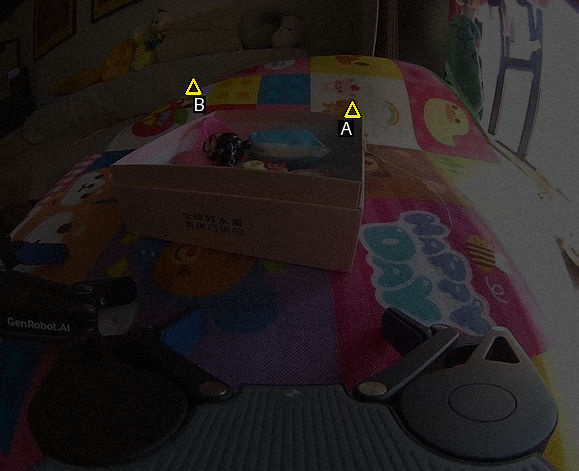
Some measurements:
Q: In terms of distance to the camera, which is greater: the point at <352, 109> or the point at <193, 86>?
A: The point at <193, 86>.
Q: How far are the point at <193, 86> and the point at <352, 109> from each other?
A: 97.8 cm.
